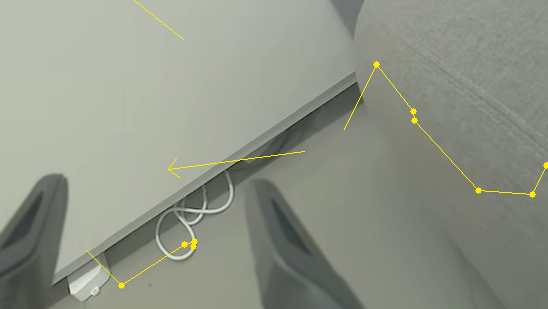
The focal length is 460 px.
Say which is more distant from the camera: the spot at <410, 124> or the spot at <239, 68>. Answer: the spot at <239, 68>
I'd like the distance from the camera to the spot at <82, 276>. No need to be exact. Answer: 905 mm
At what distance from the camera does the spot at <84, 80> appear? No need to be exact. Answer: 687 mm
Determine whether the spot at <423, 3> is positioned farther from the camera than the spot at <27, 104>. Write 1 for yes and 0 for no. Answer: 0
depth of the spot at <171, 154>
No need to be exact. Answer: 810 mm
